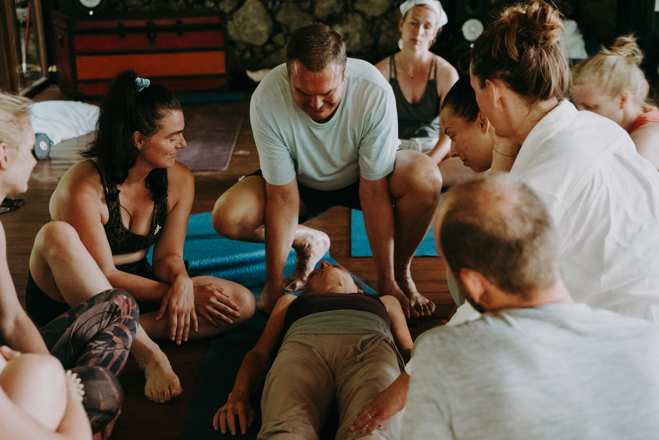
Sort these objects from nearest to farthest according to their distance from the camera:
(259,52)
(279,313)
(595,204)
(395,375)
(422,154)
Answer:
(595,204), (395,375), (279,313), (422,154), (259,52)

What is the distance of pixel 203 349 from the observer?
183 cm

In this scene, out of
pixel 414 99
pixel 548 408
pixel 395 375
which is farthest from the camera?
pixel 414 99

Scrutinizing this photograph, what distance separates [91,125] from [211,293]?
3113 millimetres

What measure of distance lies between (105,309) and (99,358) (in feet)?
0.42

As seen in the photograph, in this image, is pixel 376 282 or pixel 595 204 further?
pixel 376 282

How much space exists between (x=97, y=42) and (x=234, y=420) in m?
4.82

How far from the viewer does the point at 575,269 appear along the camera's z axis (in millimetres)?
1170

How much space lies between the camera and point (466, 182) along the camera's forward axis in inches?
32.7

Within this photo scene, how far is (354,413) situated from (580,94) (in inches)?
53.5

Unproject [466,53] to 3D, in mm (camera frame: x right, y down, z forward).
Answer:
(355, -431, 1490)

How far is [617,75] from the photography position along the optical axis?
75.2 inches

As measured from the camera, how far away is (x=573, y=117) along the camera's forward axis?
123 cm

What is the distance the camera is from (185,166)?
1.92 metres

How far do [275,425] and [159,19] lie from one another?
491 centimetres

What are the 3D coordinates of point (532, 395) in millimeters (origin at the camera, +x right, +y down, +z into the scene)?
(258, 223, 732)

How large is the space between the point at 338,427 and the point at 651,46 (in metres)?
5.42

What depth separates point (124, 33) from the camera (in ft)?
17.6

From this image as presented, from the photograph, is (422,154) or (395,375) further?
(422,154)

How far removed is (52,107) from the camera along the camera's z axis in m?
4.34

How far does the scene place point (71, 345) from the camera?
134 cm

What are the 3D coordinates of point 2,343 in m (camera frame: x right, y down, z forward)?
(-0.71, 0.27, 1.25)

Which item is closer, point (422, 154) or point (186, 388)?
point (186, 388)
